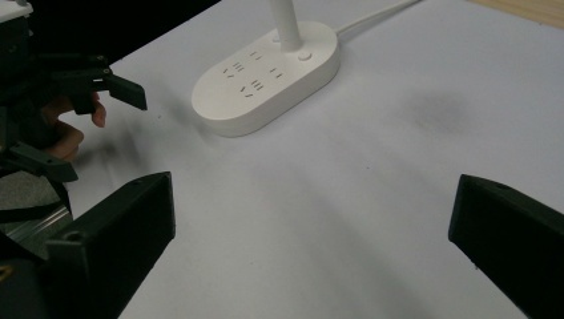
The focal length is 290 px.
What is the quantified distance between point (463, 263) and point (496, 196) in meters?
0.150

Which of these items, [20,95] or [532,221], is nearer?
[532,221]

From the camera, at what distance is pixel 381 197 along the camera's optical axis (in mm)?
235

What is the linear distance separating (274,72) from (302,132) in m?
0.073

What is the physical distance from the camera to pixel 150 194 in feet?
0.260

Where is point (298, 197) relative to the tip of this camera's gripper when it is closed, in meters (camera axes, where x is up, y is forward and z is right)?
(-0.027, 0.142, 0.006)

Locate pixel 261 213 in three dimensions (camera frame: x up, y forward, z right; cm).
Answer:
(-4.8, 25.5, -1.8)

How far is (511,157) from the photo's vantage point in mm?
225

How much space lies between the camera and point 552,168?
21.3 centimetres

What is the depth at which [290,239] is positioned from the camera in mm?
235

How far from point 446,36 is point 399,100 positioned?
4.22 inches

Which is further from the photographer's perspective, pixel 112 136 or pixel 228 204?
pixel 112 136

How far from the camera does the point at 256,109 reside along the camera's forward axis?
288 mm

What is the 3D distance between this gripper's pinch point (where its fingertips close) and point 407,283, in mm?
139

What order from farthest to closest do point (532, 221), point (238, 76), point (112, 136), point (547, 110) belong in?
point (112, 136)
point (238, 76)
point (547, 110)
point (532, 221)

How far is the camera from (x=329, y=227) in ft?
0.762

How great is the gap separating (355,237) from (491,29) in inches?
10.72

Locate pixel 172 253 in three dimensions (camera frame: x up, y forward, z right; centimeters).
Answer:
(-8.3, 25.5, -9.7)

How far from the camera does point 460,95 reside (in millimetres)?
270

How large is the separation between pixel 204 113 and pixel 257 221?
0.420 feet

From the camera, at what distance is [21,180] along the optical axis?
134.7 centimetres

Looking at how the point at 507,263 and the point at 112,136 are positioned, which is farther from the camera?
the point at 112,136

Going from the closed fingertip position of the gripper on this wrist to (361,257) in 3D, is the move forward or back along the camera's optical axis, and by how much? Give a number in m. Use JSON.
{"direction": "forward", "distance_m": 0.101}

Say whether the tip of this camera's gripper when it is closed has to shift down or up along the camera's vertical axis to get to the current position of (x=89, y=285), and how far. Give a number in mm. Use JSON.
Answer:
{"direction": "down", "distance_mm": 19}

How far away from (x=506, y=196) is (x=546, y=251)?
1.5cm

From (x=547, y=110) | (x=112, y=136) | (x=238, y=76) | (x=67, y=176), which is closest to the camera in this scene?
(x=67, y=176)

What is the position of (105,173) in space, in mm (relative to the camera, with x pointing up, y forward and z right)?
(-17, 334, -204)
